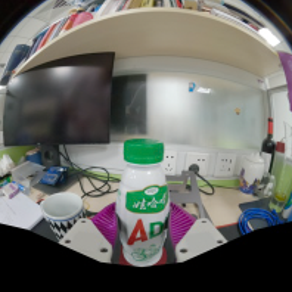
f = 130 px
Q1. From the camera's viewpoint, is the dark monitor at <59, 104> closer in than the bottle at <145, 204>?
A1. No.

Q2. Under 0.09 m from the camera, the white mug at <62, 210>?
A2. No.

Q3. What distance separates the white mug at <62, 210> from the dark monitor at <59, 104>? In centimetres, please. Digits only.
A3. 34.1

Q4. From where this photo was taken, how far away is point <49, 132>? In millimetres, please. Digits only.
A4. 356

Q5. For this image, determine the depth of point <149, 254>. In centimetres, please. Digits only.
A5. 11.3

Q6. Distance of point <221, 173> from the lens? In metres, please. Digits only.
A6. 0.399

